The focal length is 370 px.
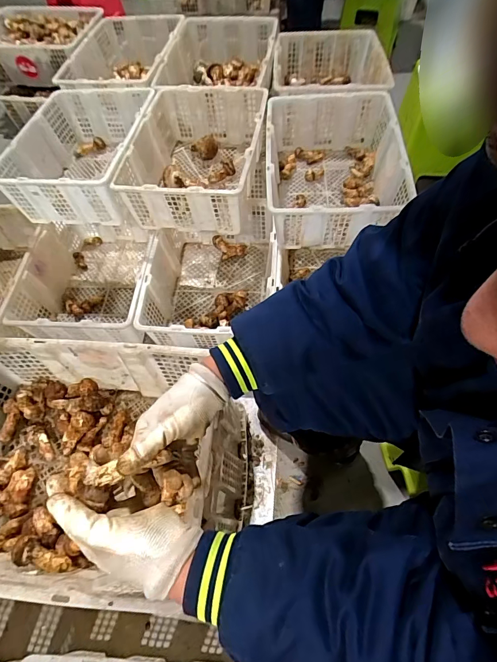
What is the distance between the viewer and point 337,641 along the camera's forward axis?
0.278m

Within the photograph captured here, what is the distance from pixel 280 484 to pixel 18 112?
68.95 inches

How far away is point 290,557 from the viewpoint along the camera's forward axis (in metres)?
0.318

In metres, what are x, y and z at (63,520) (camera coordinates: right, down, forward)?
(-0.166, 0.170, 0.331)

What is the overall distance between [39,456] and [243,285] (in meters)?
0.722

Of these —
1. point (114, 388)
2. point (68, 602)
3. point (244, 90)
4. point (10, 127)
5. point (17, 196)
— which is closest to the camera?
point (68, 602)

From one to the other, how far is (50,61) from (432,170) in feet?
4.778

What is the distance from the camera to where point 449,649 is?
24.3 centimetres

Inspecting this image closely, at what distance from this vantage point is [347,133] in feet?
3.906

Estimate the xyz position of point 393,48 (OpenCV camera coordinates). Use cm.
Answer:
(79.6, -154.6, 201.5)

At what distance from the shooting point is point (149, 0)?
6.553 ft

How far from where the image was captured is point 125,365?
654mm

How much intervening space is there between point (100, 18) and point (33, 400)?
1.555 meters

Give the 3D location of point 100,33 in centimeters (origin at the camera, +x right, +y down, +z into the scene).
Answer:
(-57.2, -114.7, 142.0)

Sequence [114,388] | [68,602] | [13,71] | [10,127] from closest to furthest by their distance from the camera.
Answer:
[68,602] < [114,388] < [13,71] < [10,127]

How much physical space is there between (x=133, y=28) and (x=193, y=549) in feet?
6.324

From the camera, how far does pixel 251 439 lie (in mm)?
927

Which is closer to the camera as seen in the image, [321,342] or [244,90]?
[321,342]

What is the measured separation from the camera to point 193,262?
1.230m

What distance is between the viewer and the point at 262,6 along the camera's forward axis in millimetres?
1862

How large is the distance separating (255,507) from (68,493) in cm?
59.5

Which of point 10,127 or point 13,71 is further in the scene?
point 10,127

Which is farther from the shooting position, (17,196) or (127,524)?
(17,196)
